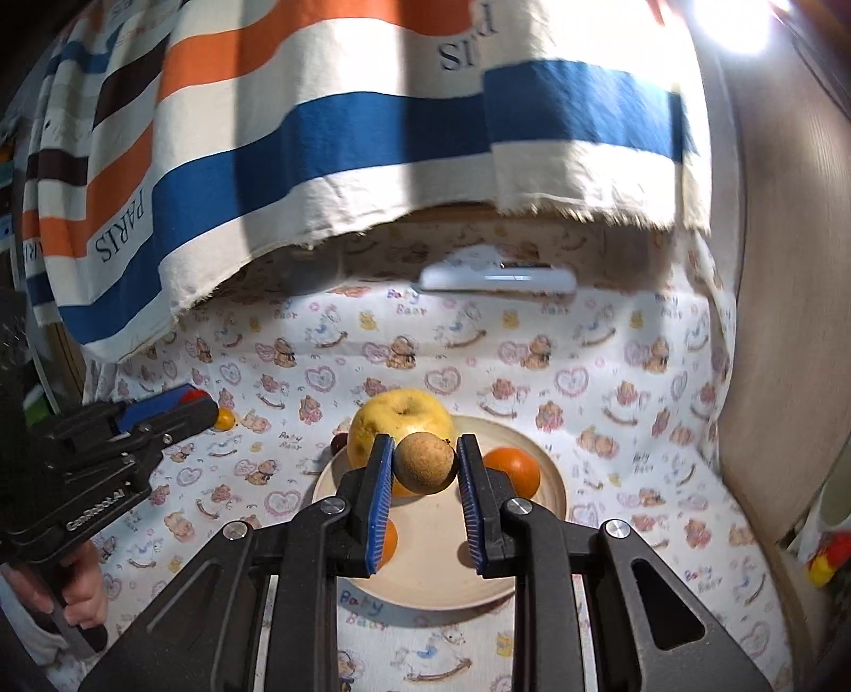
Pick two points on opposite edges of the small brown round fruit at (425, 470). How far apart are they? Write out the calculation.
Physical size ≈ 2.2 cm
Endpoints: (425, 432), (425, 495)
Size in pixels = 495 - 432 = 63 px
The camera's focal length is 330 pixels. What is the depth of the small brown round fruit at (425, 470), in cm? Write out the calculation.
Distance = focal length × physical size / size in pixels = 330 × 2.2 / 63 = 11.5 cm
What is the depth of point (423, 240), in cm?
38.4
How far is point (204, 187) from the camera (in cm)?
19.4
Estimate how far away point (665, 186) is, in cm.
16.7
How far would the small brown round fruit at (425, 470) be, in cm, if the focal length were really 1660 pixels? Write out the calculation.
Distance = focal length × physical size / size in pixels = 1660 × 2.2 / 63 = 58.0 cm
